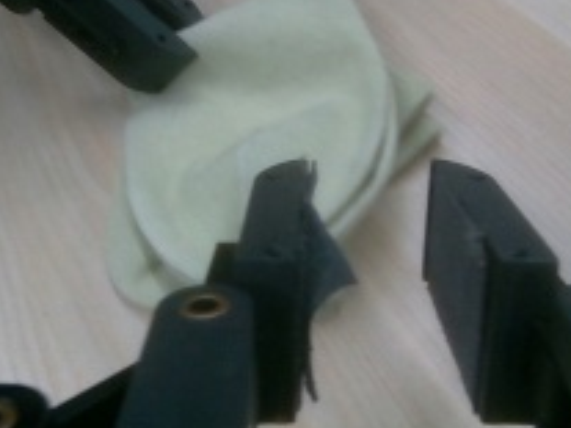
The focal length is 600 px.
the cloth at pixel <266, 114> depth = 0.179 m
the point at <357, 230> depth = 0.162 m
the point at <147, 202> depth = 0.171 m
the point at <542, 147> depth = 0.162 m
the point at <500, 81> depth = 0.176 m
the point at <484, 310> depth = 0.076 m
